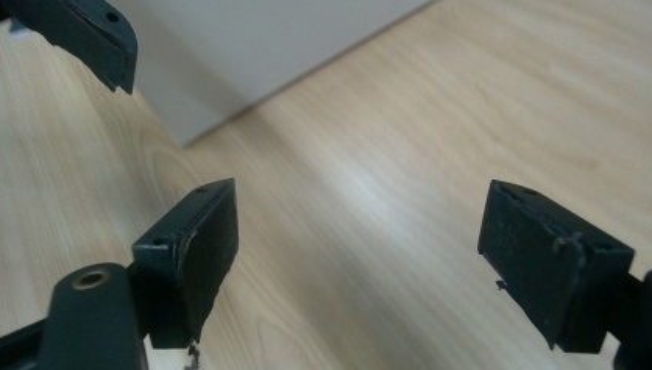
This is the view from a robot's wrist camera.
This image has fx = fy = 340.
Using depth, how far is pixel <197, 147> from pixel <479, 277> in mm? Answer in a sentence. Measured point to point, pixel <197, 147> and pixel <479, 277> are 206 millimeters apart.
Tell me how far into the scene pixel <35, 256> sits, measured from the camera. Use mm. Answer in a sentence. The photo places pixel <35, 256> at a depth of 213 millimeters.
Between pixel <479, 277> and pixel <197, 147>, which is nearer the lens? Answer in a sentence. Comparing pixel <197, 147> and pixel <479, 277>, the smaller distance from the camera belongs to pixel <479, 277>.
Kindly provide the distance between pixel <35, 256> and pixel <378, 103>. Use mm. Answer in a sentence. Between pixel <35, 256> and pixel <378, 103>, the distance is 253 millimeters.
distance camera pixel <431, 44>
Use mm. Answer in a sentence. Judging by eye, pixel <431, 44> is 290 millimeters from the camera.
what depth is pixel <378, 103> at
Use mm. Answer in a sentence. Pixel <378, 103> sits 259 millimeters from the camera.
